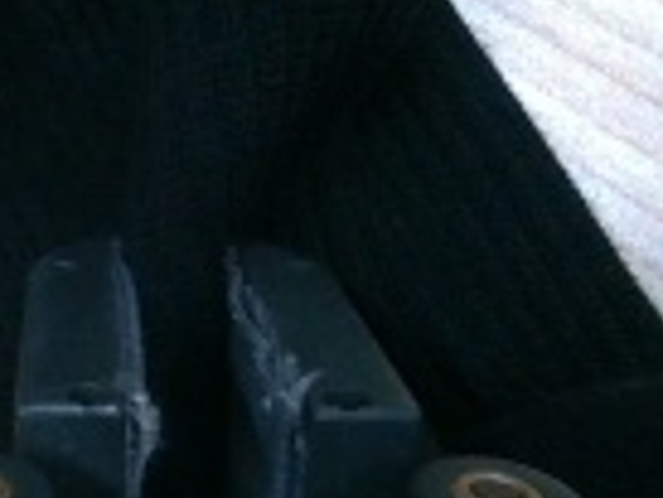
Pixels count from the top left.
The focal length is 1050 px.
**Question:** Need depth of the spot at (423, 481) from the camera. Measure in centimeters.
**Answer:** about 7.3 cm

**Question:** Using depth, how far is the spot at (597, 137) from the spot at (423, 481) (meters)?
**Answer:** about 0.066 m

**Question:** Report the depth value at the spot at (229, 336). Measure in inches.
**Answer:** about 3.8 in

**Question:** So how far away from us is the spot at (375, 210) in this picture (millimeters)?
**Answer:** about 107 mm

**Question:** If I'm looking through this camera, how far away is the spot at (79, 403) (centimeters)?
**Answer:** about 7.1 cm

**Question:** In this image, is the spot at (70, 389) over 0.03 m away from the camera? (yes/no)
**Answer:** yes

